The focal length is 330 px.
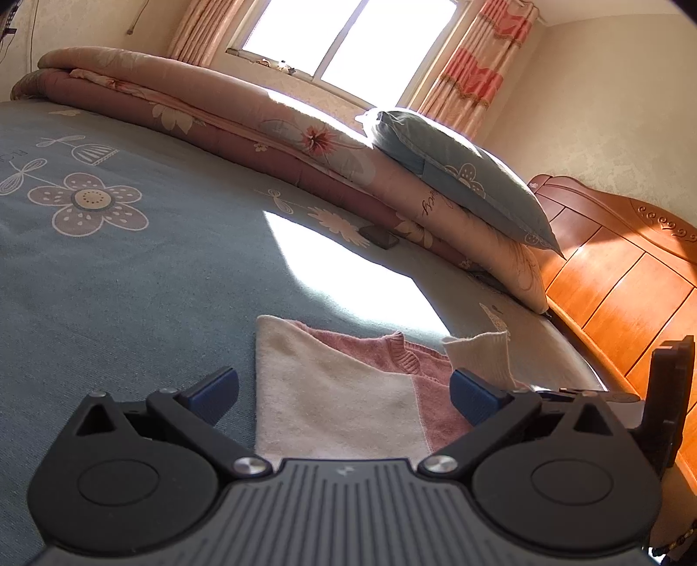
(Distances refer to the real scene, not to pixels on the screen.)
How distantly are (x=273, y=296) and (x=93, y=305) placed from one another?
18.1 centimetres

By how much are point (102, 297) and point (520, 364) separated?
0.616 meters

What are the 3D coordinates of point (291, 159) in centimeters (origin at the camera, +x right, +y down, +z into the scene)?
(-13.5, -33.4, 75.4)

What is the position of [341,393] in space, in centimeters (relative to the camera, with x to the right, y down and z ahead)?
(-0.3, 8.0, 25.2)

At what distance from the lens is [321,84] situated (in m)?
2.026

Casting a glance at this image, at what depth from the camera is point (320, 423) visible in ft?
0.703

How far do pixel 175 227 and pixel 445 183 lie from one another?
68.4cm

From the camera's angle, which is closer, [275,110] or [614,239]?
[275,110]

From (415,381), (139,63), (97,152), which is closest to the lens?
(415,381)

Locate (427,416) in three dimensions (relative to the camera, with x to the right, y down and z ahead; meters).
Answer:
(0.075, 0.113, 0.276)

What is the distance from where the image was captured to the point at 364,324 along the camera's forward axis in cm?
37.8

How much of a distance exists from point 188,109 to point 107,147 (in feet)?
1.054

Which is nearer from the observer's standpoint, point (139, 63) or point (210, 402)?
point (210, 402)

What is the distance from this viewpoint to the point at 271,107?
0.687 m

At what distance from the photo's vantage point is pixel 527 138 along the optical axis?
1761mm

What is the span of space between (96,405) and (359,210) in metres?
0.805

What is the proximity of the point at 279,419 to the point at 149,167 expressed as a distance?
48.6 centimetres

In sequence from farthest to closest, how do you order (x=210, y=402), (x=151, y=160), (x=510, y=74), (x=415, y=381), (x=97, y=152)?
(x=510, y=74)
(x=151, y=160)
(x=97, y=152)
(x=415, y=381)
(x=210, y=402)

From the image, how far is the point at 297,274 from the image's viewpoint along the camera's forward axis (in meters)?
0.396

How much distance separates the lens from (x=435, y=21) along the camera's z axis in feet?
5.990

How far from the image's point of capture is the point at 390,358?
0.338 m

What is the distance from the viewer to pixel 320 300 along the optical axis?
1.225ft

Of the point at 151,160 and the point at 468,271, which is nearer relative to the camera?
the point at 151,160
